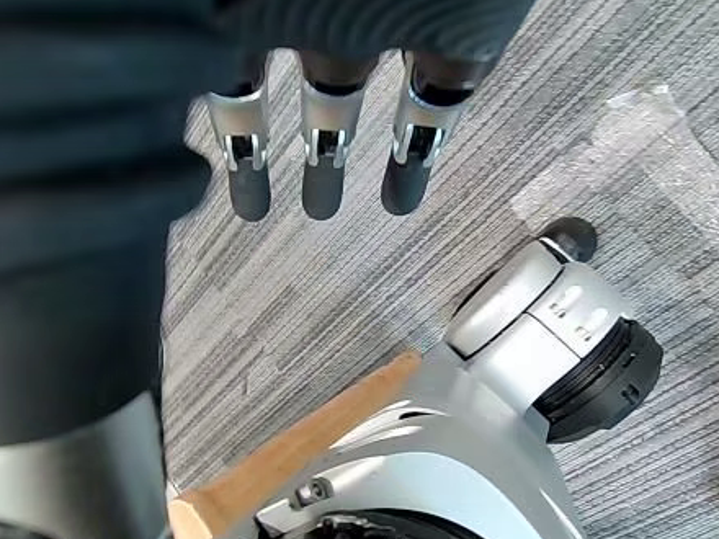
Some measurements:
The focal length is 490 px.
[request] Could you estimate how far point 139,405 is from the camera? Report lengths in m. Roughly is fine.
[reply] About 0.06 m
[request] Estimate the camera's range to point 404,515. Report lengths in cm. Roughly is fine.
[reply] About 15 cm
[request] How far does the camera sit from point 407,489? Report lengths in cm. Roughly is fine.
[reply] About 16 cm
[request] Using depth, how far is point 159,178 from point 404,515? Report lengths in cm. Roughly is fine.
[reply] About 14 cm
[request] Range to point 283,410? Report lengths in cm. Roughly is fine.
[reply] About 79 cm
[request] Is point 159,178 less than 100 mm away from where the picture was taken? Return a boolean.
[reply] True
